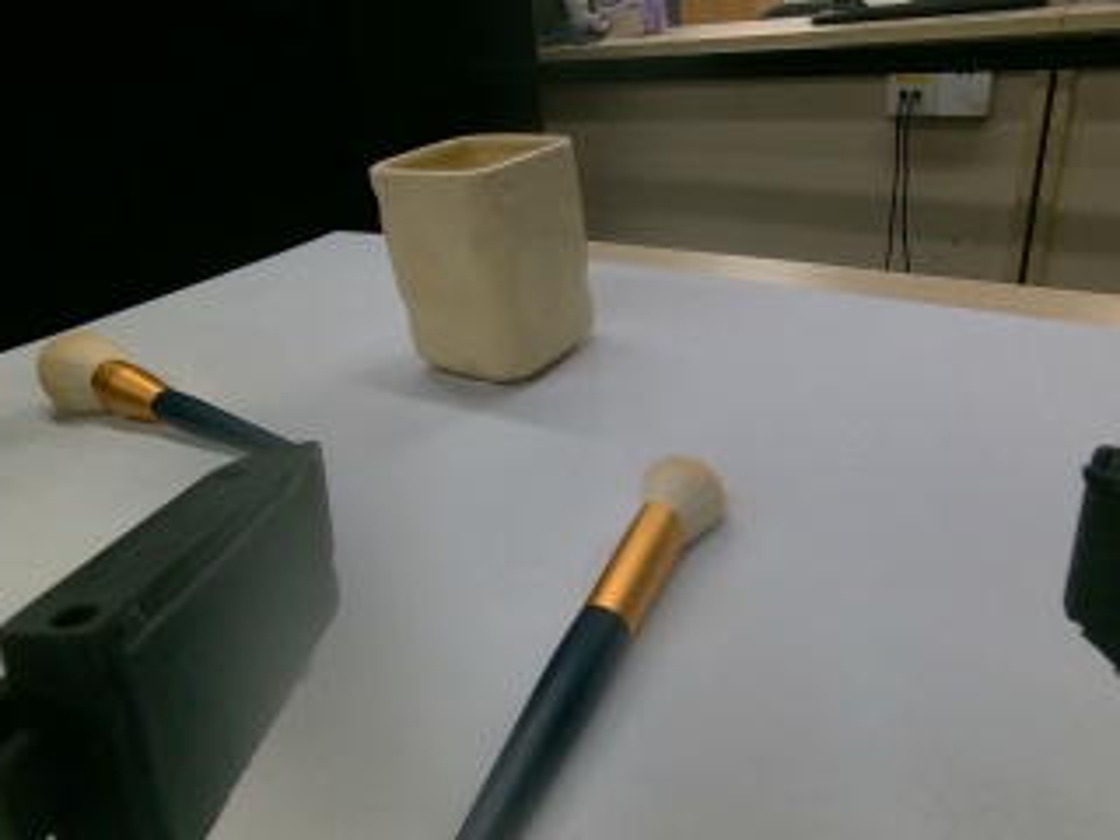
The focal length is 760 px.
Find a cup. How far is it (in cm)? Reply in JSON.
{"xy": [477, 194], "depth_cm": 33.5}
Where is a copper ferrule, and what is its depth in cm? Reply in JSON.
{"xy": [649, 551], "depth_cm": 23.8}
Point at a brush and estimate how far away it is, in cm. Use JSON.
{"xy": [684, 505], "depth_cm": 25.4}
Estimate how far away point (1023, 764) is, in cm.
18.1
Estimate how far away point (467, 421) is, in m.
0.359
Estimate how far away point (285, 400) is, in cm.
40.0
